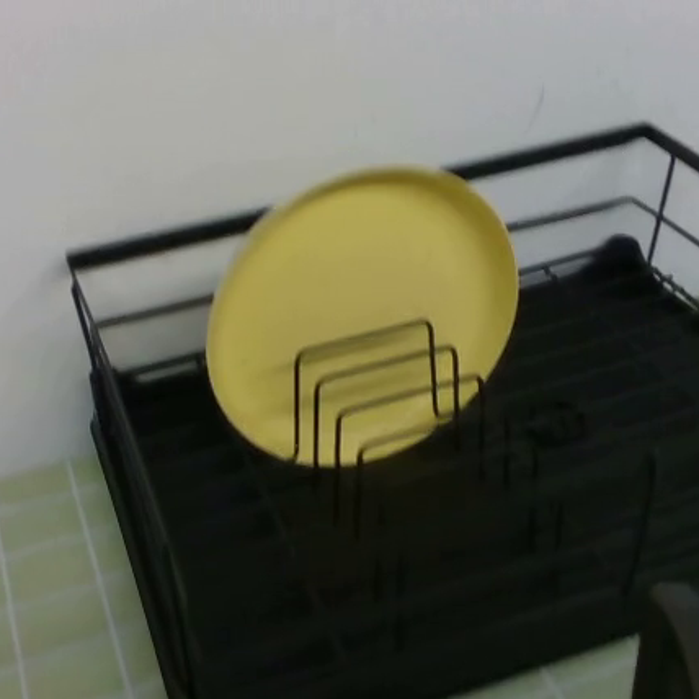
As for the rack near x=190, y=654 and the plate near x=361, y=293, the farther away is the plate.
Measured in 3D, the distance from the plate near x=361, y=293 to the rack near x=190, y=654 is 246mm.
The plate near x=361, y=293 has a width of 200mm.
